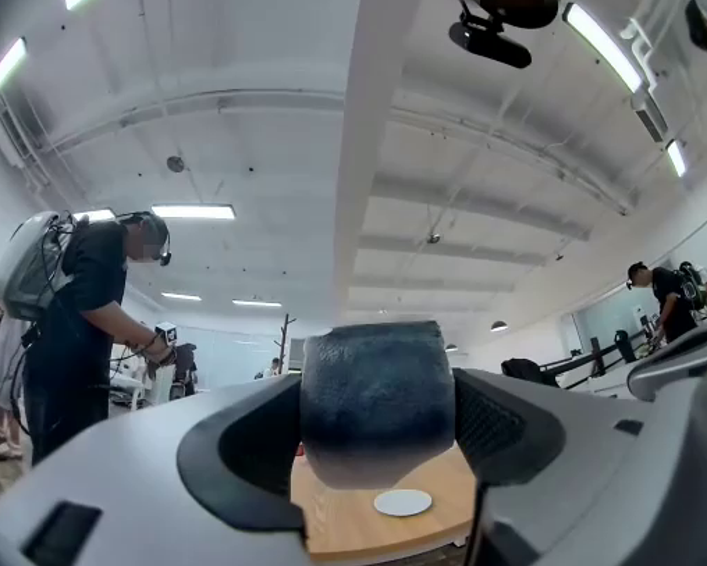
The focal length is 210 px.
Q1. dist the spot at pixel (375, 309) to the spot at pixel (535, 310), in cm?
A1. 510.6 cm

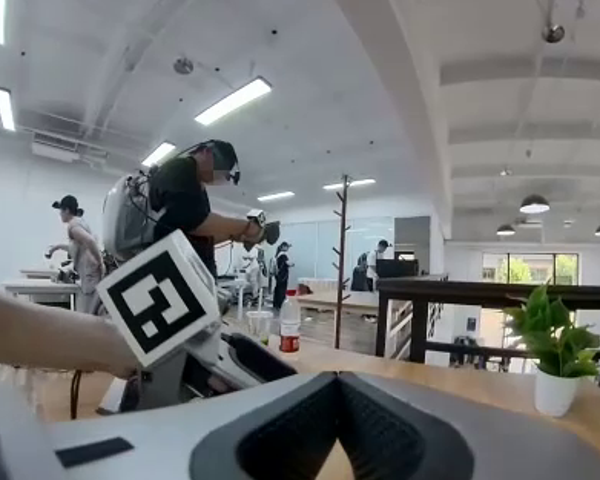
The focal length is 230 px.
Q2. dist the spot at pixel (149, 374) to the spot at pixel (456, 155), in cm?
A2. 564.4 cm

